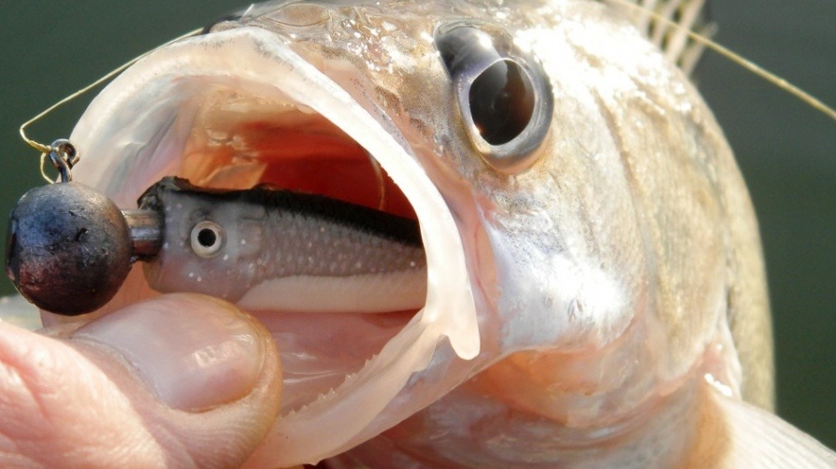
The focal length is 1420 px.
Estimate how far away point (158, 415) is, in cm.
15.3
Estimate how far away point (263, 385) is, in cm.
15.9
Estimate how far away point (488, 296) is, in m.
0.166
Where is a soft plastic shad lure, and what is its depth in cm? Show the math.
Pixel: (215, 249)
Opposite edges: (7, 239), (423, 260)
Span in pixels = √((423 − 7)² + (260 − 239)²) = 417 px
Real span ≈ 4.8 cm
Depth = focal length × real span / span in pixels = 1420 × 4.8 / 417 = 16.3 cm
